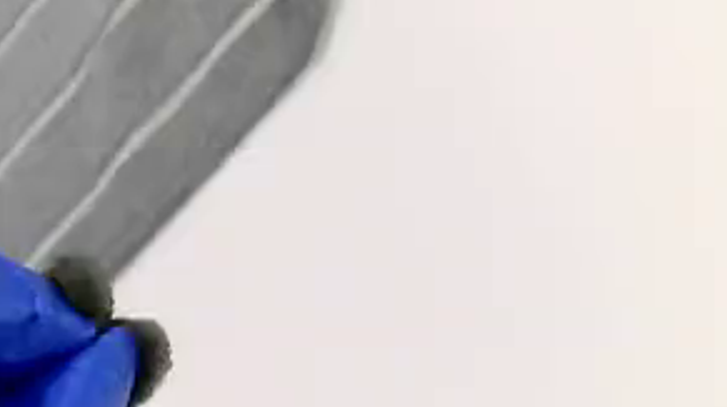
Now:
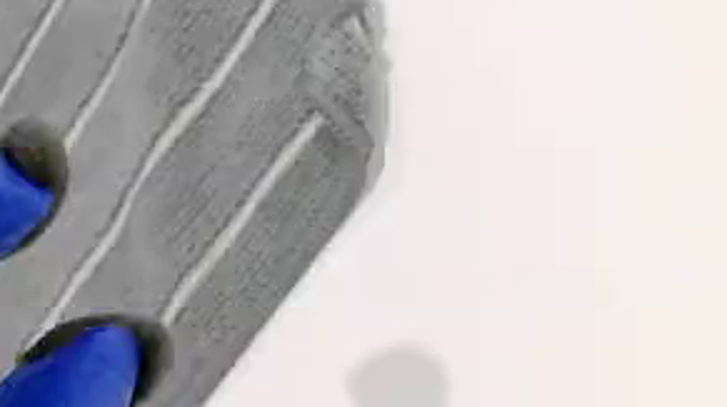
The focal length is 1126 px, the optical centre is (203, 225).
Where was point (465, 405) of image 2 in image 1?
[380, 286]
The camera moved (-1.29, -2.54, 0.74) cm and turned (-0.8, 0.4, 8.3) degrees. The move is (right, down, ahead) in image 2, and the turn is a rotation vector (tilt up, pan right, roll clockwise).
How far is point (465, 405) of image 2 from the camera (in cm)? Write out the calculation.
In image 1: (380, 286)
Lens distortion: small
Corrected for the turn = (380, 286) rotated by (0.8, -0.4, -8.3) degrees = (378, 245)
Parallax in y = 245 - 405 = -160 px
Pixels from centre = 245 - 225 = 20 px
Depth = (focal length * move down - pixels from centre * move ahead) / parallax = (1126 * (-2.54) - 20 * 0.74) / (-160) = (-2860.04 - 14.8) / (-160) = -2874.84 / (-160) = 18.0 cm
